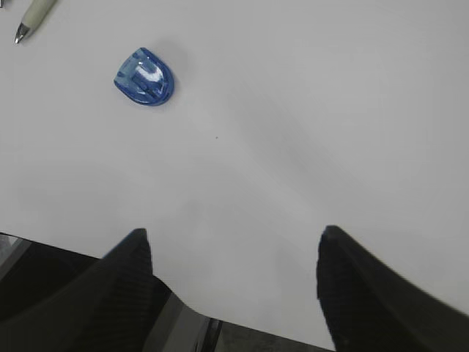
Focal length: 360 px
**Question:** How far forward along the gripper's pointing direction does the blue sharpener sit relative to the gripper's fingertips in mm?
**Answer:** 171 mm

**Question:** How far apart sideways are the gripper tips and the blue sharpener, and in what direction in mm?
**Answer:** 62 mm to the left

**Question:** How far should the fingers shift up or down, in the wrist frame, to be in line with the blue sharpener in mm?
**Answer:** 20 mm up

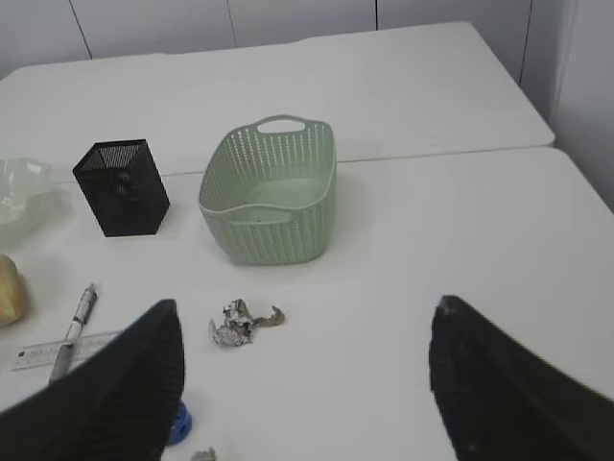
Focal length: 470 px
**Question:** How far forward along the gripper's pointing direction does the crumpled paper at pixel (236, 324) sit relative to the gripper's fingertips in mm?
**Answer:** 288 mm

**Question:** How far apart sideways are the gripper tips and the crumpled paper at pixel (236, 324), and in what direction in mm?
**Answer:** 64 mm to the left

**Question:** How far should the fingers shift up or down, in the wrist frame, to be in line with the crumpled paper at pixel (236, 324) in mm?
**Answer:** 226 mm down

